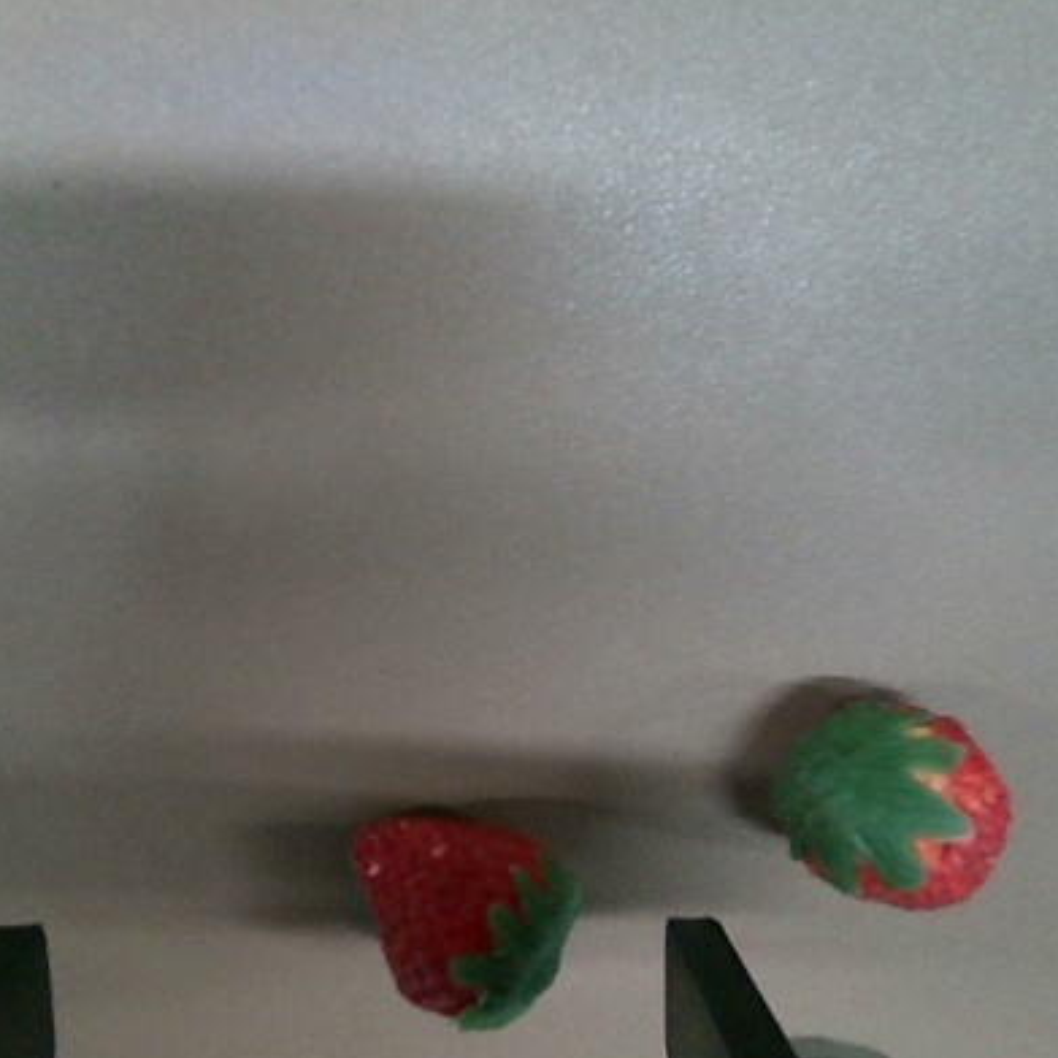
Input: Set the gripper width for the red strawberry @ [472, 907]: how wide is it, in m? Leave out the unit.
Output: 0.03
